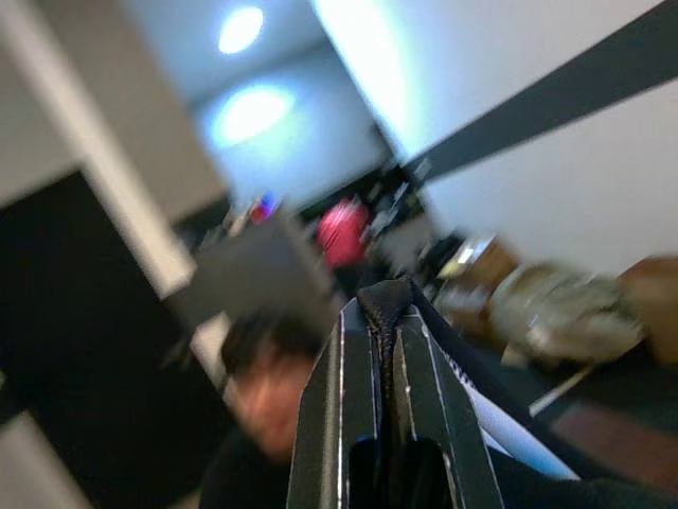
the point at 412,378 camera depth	0.076m
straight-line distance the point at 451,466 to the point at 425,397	0.012m
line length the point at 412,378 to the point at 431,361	0.006m
